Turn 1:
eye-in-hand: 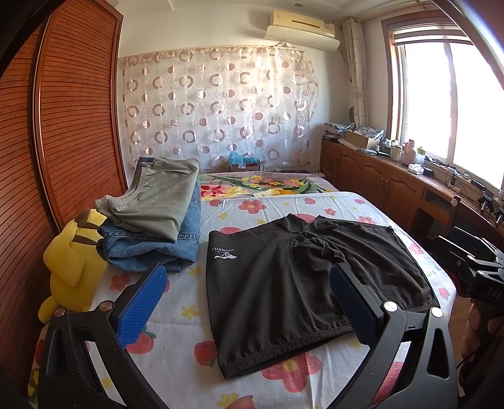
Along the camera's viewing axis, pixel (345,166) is one thousand six hundred ninety-four millimetres out.
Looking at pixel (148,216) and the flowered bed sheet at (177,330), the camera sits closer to the flowered bed sheet at (177,330).
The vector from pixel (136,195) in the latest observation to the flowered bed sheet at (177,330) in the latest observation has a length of two hundred twenty-seven millimetres.
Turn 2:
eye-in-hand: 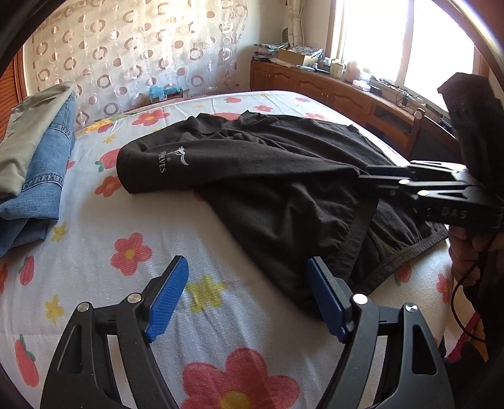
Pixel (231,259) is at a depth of one hundred twenty-one millimetres.
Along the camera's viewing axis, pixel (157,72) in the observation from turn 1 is one thousand four hundred thirty-four millimetres out.
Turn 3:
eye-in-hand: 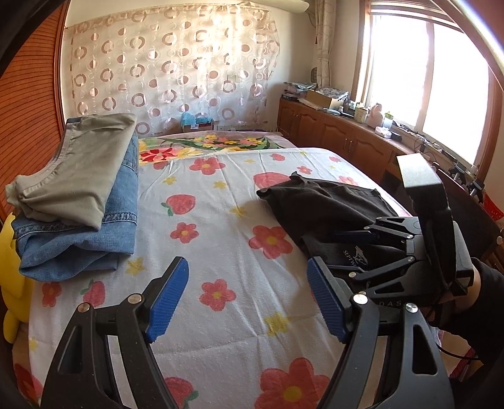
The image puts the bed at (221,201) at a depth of two hundred seventy-four millimetres.
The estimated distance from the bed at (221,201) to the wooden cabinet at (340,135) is one thousand four hundred thirty-five millimetres.
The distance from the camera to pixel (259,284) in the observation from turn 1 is two hundred fifty-five millimetres.
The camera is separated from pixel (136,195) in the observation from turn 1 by two hundred ninety-eight millimetres.
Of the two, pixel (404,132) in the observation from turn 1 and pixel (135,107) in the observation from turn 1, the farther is pixel (135,107) in the observation from turn 1.
